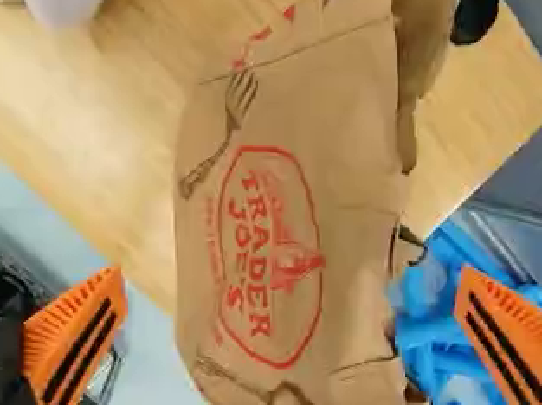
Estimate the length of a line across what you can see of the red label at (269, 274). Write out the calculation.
True size ≈ 17.5 cm
Edges: (269, 147), (269, 364)
Size in the image = 364 - 147 = 217 px
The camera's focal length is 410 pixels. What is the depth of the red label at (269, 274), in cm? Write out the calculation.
Distance = focal length · true size / size in the image = 410 · 17.5 / 217 = 33.1 cm
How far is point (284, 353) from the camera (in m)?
0.315
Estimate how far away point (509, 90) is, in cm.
58.2
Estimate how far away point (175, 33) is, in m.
0.470
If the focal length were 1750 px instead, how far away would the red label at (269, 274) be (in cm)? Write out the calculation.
Distance = focal length · true size / size in the image = 1750 · 17.5 / 217 = 141.1 cm
